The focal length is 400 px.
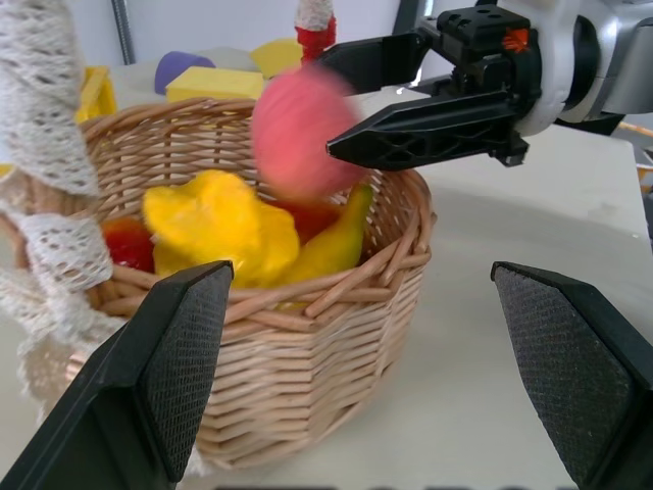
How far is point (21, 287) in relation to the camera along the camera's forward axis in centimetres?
12.0

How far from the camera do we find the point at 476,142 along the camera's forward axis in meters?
0.167

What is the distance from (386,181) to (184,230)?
0.391 ft

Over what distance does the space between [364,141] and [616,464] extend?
0.417ft

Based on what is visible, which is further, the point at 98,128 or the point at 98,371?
the point at 98,128

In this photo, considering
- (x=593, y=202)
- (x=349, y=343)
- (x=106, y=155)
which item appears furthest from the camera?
(x=593, y=202)

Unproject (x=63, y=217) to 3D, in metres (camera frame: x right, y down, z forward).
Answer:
(-0.072, -0.008, 0.109)

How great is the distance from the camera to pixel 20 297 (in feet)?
0.397

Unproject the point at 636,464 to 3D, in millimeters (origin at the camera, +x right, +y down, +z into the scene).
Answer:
(47, 33, 60)

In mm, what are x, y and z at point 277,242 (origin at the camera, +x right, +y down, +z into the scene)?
(-24, -2, 189)

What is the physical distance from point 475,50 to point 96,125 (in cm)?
19.6

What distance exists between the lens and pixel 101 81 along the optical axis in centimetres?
39.8

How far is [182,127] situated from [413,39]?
15.6 cm

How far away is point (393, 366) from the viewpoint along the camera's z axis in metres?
0.225

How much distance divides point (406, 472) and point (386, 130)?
15.4cm

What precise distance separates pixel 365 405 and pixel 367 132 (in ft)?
0.454

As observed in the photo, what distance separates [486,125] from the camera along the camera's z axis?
0.160 m

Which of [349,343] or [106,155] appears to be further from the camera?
[106,155]

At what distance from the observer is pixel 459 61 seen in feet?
0.604

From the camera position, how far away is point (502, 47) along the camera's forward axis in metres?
0.168

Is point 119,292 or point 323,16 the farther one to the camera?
point 323,16

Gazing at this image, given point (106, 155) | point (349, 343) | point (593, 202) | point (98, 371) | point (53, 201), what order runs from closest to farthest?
point (98, 371), point (53, 201), point (349, 343), point (106, 155), point (593, 202)

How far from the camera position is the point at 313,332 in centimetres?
14.6
